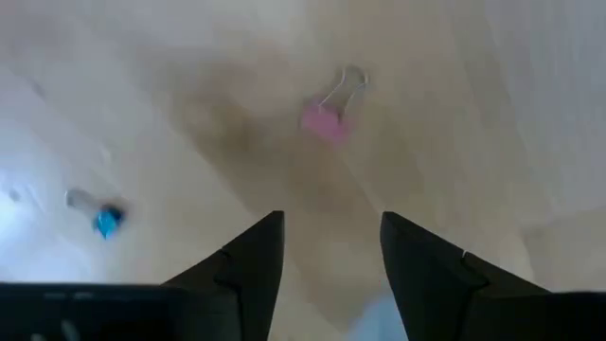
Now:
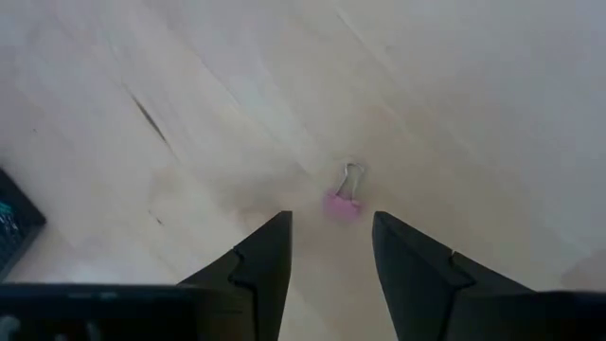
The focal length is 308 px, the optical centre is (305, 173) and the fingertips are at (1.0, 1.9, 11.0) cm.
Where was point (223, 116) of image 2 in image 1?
out of view
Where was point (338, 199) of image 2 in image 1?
[323, 111]
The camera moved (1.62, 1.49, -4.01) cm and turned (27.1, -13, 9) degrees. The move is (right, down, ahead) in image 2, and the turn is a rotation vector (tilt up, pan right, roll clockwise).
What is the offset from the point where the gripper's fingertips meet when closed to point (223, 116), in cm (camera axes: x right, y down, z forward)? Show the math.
In image 1: out of view, so can't triangulate
Depth ≈ 15.4 cm
Right of the camera = (x - centre x) × depth / focal length = (223 - 305) × 15.4 / 308 = -4.1 cm
Down from the camera = (y - centre y) × depth / focal length = (116 - 173) × 15.4 / 308 = -2.9 cm
From the fingertips = (right, down, depth) - fingertips = (-4.1, -2.9, 15.4) - (1.0, 1.9, 11.0) = (-5.1, -4.8, 4.4) cm
Between the fingers? no
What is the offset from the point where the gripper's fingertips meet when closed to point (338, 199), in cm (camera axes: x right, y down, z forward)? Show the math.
In image 1: (323, 111)
Lens distortion: small
Corrected for the turn = (323, 111) rotated by (-27.1, 13, -9) degrees = (399, 252)
Shift in x = 399 - 338 = 61 px
Pixels from centre = 399 - 305 = 94 px
Depth = (focal length × move right - pixels from centre × move ahead) / shift = (308 × 1.62 - 94 × (-4.01)) / 61 = (498.96 - (-376.94)) / 61 = 875.9 / 61 = 14.4 cm
Right of the camera = (x - centre x) × depth / focal length = (338 - 305) × 14.4 / 308 = 1.5 cm
Down from the camera = (y - centre y) × depth / focal length = (199 - 173) × 14.4 / 308 = 1.2 cm
From the fingertips = (right, down, depth) - fingertips = (1.5, 1.2, 14.4) - (1.0, 1.9, 11.0) = (0.5, -0.7, 3.4) cm
Between the fingers? no
